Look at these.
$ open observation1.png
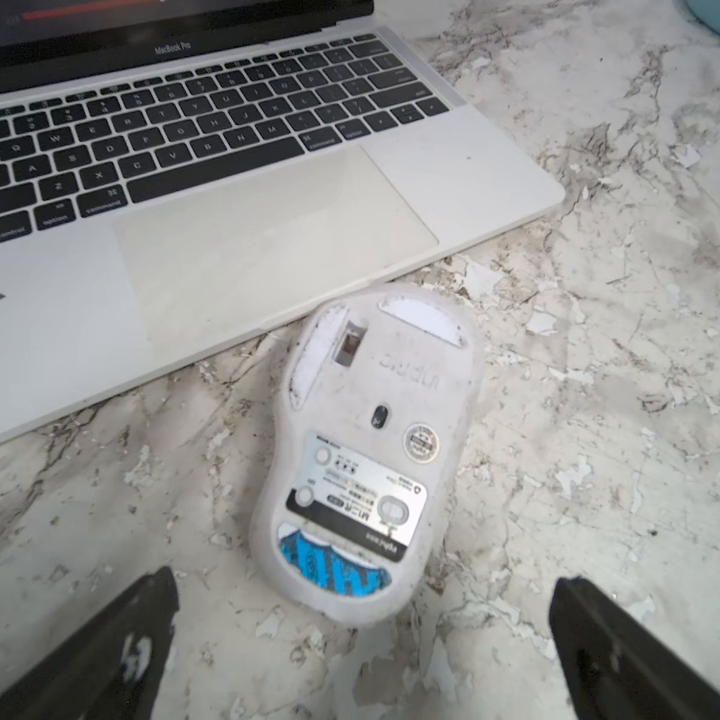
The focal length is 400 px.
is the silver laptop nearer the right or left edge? left
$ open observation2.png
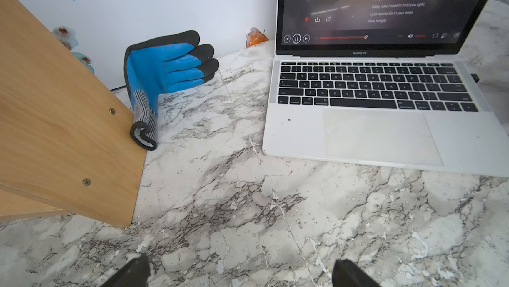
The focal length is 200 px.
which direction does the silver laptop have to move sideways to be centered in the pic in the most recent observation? left
